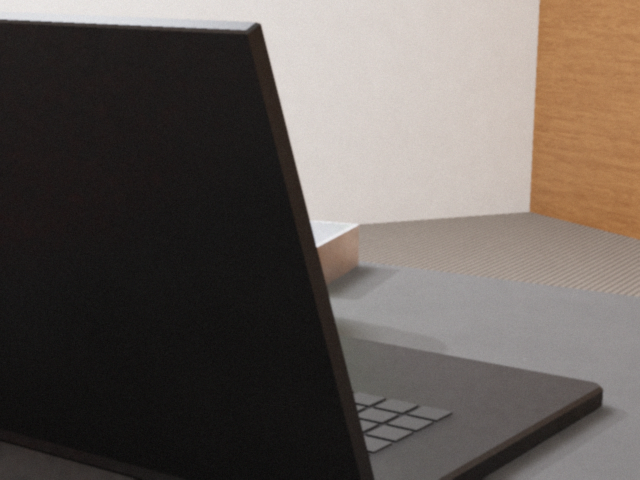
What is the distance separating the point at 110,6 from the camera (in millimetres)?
4422

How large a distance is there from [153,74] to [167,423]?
6.75 inches

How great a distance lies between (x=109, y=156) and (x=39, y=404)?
0.545 ft

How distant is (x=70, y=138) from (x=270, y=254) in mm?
89

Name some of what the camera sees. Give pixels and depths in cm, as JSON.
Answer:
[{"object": "laptop", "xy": [204, 280], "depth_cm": 51.7}]

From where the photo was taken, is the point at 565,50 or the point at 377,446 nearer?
the point at 377,446

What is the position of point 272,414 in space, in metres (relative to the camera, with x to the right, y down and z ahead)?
(-0.018, 0.067, 0.539)

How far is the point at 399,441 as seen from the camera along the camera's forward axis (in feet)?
2.091

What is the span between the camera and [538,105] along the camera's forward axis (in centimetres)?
525.0

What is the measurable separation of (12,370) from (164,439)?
3.31 inches

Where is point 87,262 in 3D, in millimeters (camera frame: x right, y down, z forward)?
(-92, 9, 550)

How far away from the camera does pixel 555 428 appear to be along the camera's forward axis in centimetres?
68.3

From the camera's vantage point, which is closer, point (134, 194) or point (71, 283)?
point (134, 194)

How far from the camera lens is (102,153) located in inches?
20.03

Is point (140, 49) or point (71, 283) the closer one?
point (140, 49)

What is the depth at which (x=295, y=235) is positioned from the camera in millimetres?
478

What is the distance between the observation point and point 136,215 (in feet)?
1.699

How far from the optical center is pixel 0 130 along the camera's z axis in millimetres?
534
